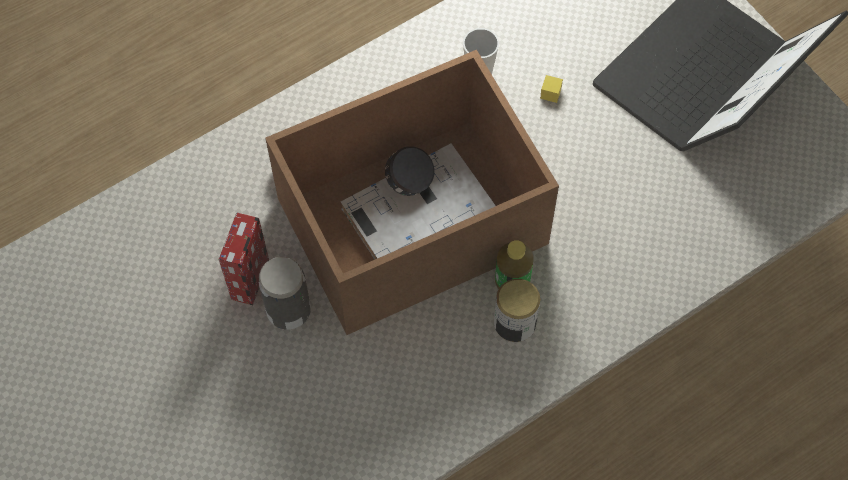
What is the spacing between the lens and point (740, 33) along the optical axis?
2.690 metres

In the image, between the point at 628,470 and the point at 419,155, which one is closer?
the point at 419,155

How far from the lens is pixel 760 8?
11.561 feet

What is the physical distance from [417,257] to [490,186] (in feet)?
1.059

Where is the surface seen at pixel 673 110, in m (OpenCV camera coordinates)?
(0.467, -0.242, 2.615)

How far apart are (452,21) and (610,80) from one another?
0.331 metres

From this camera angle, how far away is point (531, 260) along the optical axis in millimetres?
2389

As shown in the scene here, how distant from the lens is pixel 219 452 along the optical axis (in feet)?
7.672

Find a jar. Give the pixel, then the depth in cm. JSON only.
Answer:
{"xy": [284, 293], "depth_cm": 230.8}

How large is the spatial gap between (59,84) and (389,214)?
129.6 cm

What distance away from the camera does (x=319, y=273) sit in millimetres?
2428

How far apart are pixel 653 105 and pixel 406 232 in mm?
537

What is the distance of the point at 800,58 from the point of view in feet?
8.044

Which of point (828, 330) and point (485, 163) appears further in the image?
point (828, 330)

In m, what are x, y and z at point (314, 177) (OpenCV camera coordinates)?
(-0.198, -0.113, 2.520)

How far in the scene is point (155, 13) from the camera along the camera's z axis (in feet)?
11.564

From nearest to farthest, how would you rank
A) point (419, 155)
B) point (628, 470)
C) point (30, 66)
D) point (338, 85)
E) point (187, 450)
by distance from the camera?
point (187, 450) → point (419, 155) → point (338, 85) → point (628, 470) → point (30, 66)

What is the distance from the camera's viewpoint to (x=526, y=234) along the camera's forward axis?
2421 mm
